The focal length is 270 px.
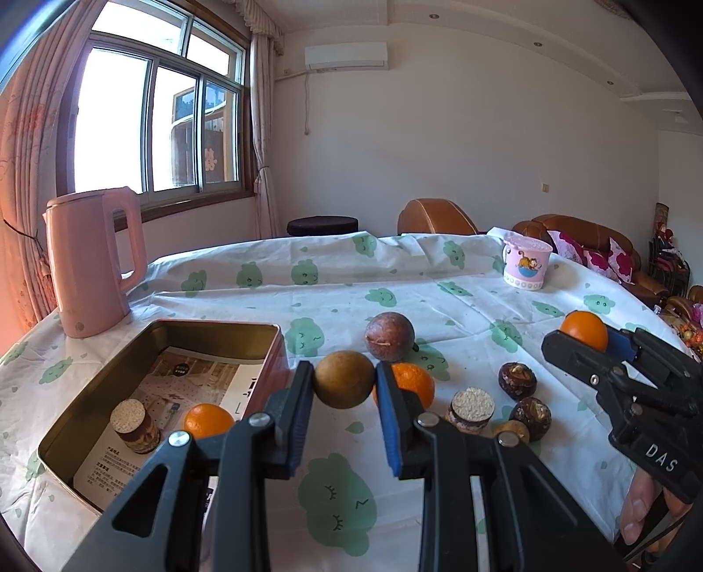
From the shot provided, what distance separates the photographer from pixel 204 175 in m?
1.550

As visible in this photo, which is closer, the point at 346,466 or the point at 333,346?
the point at 346,466

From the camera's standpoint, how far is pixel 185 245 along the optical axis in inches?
54.86

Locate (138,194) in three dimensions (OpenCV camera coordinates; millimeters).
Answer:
(-1070, -554, 1015)

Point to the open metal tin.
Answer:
[88,391]

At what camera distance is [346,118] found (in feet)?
6.910

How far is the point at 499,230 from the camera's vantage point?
1.864 ft

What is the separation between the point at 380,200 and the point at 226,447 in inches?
101.31

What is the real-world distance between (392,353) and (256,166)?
7.806 ft

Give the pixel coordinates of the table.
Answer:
[351,281]

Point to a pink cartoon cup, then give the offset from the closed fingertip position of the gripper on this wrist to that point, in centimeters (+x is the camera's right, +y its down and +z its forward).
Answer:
[527,260], offset (32.6, -10.7, 26.4)

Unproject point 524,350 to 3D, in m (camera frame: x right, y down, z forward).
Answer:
(0.205, 0.056, 0.252)

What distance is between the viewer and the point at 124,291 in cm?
32.5

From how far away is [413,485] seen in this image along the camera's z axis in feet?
0.439

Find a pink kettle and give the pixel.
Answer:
(90, 264)

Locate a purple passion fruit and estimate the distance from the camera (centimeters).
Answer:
(389, 336), 23.3 centimeters

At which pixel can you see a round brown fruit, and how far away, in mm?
[345, 379], 107 mm

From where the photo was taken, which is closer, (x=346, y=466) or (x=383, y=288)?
(x=346, y=466)

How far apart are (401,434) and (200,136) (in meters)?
2.037

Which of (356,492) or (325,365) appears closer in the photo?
(325,365)

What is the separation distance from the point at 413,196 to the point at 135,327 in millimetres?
2486

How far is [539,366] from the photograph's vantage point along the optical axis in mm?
220

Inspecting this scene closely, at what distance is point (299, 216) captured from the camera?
8.296 feet
